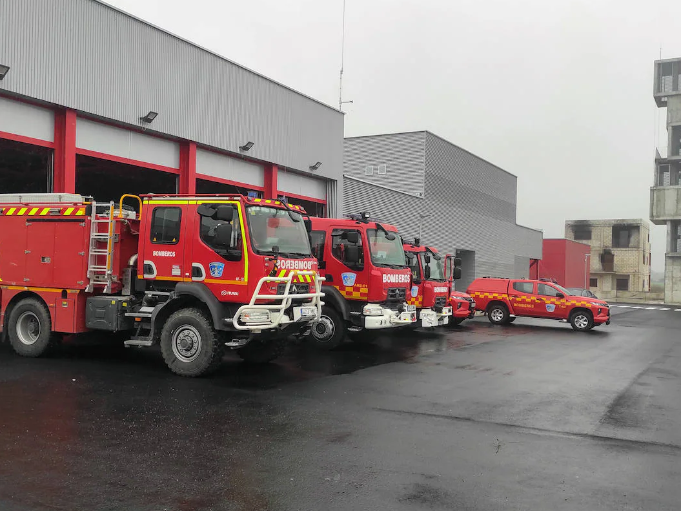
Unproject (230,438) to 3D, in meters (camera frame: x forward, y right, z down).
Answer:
(6.20, -1.14, 1.90)

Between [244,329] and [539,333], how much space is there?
1347 centimetres

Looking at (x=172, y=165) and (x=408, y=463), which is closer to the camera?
(x=408, y=463)

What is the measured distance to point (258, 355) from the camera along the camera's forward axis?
10983 millimetres

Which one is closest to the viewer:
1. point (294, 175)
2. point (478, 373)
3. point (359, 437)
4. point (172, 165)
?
point (359, 437)

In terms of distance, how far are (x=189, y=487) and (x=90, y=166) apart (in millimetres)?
17682

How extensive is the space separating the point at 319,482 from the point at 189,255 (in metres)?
5.47

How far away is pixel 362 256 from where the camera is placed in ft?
45.0

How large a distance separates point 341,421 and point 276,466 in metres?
1.77

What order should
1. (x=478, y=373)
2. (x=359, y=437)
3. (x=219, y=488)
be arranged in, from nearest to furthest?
1. (x=219, y=488)
2. (x=359, y=437)
3. (x=478, y=373)

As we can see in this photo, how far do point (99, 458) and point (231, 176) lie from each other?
15.8 m

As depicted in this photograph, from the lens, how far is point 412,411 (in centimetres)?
770

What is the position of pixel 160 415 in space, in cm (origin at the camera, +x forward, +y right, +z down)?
(708, -212, 188)

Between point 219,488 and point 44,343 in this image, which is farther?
point 44,343

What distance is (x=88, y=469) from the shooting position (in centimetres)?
519

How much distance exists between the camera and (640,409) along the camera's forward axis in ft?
27.1

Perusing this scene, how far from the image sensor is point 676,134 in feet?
208

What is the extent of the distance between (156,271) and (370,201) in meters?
19.6

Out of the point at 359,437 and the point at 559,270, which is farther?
the point at 559,270

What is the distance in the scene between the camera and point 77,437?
6.16 m

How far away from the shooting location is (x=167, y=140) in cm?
1829

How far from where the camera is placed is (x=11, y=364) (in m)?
10.2

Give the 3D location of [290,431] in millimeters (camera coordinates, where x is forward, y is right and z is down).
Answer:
(6554, -543, 1933)
